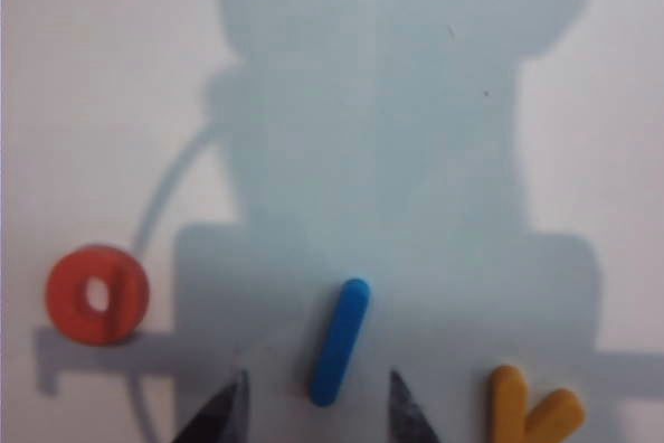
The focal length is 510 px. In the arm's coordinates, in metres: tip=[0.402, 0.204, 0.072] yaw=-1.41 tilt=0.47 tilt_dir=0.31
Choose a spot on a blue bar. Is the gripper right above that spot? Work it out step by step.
Blue bar: pixel (338, 340)
Going straight down, the gripper lands at: (335, 332)
Error right in the image: about 0.001 m
Error up in the image: about -0.002 m
Image right, in the arm's axes = (cos(yaw), sin(yaw)) = (cos(-1.41), sin(-1.41)) = (0.160, -0.987)
Image up, in the arm's axes = (-sin(yaw), cos(yaw)) = (0.987, 0.160)
Move = error right * image right + error up * image up = 0.001 * (0.160, -0.987) + (-0.002) * (0.987, 0.160) = (-0.002, -0.001) m
Target = tip + move = (0.402, 0.204) + (-0.002, -0.001) = (0.400, 0.203) m
Length of the move = sqrt((-0.002)^2 + (-0.001)^2) = 0.002 m
Lined up (within 0.02 m)? 0.002 < 0.02, so yes
